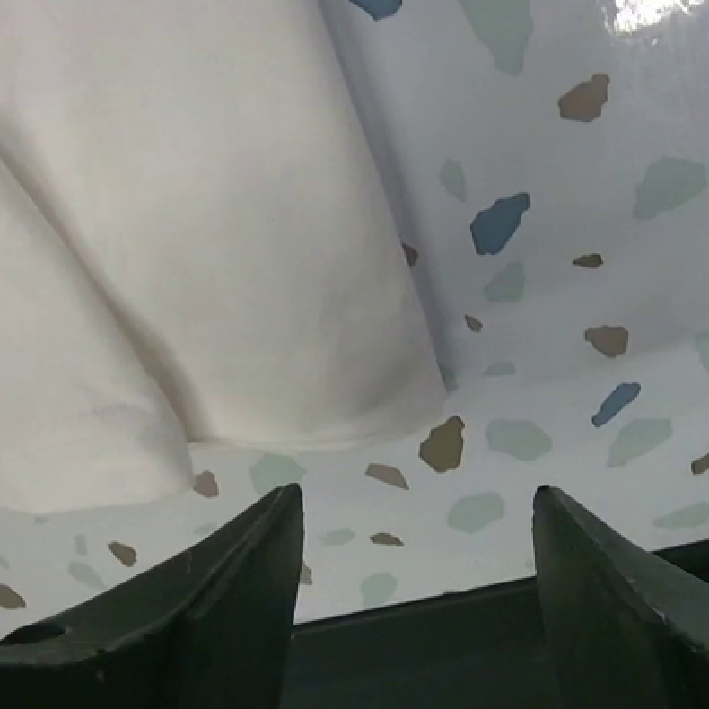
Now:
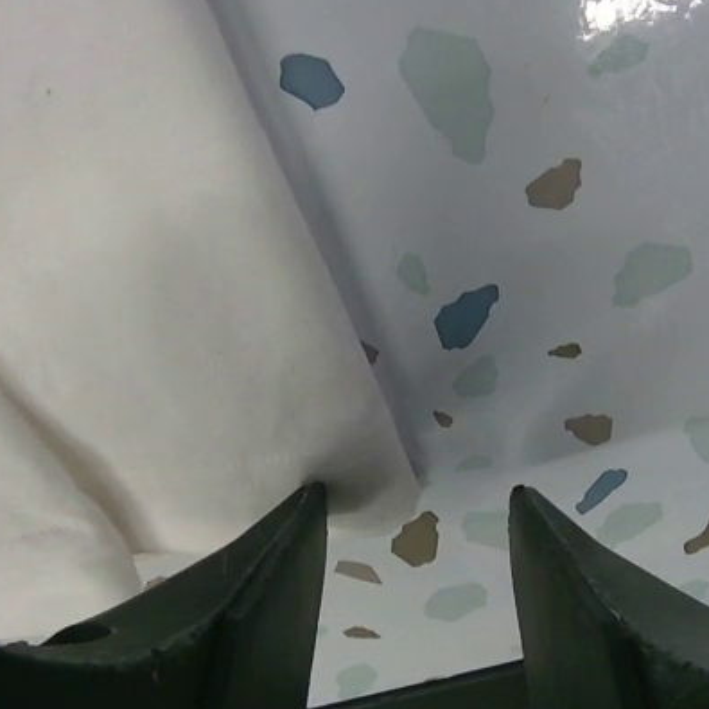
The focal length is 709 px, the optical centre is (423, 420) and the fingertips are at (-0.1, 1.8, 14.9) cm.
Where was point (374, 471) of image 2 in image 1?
[407, 372]
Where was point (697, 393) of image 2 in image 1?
[707, 310]
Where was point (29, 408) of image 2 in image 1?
[105, 288]
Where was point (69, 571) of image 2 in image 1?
[131, 446]
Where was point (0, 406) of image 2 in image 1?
[83, 286]
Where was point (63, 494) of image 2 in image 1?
[131, 372]
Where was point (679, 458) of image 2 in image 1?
[689, 374]
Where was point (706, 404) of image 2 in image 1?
out of view
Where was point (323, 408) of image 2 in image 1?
[364, 309]
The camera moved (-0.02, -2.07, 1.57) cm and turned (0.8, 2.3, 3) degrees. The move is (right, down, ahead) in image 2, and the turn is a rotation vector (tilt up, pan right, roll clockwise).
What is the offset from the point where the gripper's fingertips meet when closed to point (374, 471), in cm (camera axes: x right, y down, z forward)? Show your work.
Match in image 1: (407, 372)
Lens distortion: small
With the camera's turn undone = (407, 372) rotated by (-0.8, -2.3, -3) degrees = (376, 384)
Parallax in y = 384 - 471 = -87 px
Pixels from centre = 384 - 420 = -36 px
Depth = (focal length · move down - pixels from centre · move ahead) / parallax = (709 · (-2.07) - (-36) · 1.57) / (-87) = (-1467.63 - (-56.52)) / (-87) = -1411.11 / (-87) = 16.2 cm
Right of the camera = (x - centre x) · depth / focal length = (374 - 423) · 16.2 / 709 = -1.1 cm
Down from the camera = (y - centre y) · depth / focal length = (471 - 420) · 16.2 / 709 = 1.2 cm
From the fingertips = (right, down, depth) - fingertips = (-1.1, 1.2, 16.2) - (-0.1, 1.8, 14.9) = (-1.0, -0.6, 1.3) cm
Would the fingertips close on that exact spot? maybe
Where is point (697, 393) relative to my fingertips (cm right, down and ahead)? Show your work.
Match in image 1: (707, 310)
Lens distortion: small
With the camera's turn undone = (707, 310) rotated by (-0.8, -2.3, -3) degrees = (668, 308)
Parallax in y = 308 - 393 = -85 px
Pixels from centre = 308 - 420 = -112 px
Depth = (focal length · move down - pixels from centre · move ahead) / parallax = (709 · (-2.07) - (-112) · 1.57) / (-85) = (-1467.63 - (-175.84)) / (-85) = -1291.79 / (-85) = 15.2 cm
Right of the camera = (x - centre x) · depth / focal length = (697 - 423) · 15.2 / 709 = 5.9 cm
Down from the camera = (y - centre y) · depth / focal length = (393 - 420) · 15.2 / 709 = -0.6 cm
From the fingertips = (right, down, depth) - fingertips = (5.9, -0.6, 15.2) - (-0.1, 1.8, 14.9) = (6.0, -2.4, 0.3) cm
Would the fingertips close on that exact spot? no
